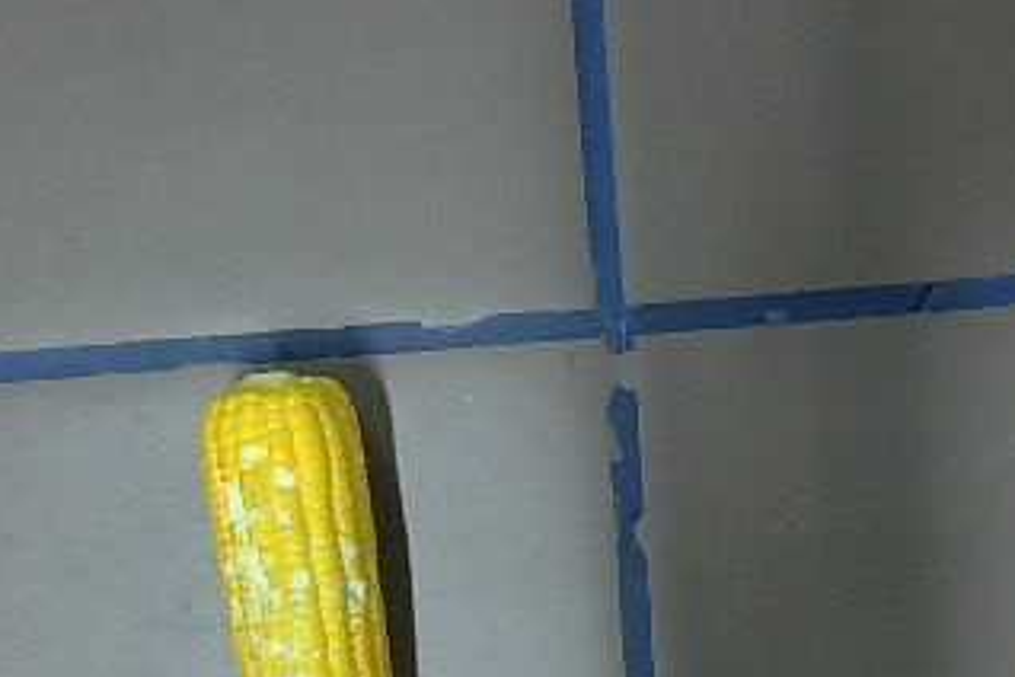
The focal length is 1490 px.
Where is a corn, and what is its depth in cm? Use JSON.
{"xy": [282, 451], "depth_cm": 44.1}
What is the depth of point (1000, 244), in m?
0.47
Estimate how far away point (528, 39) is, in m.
0.46
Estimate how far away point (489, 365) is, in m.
0.48
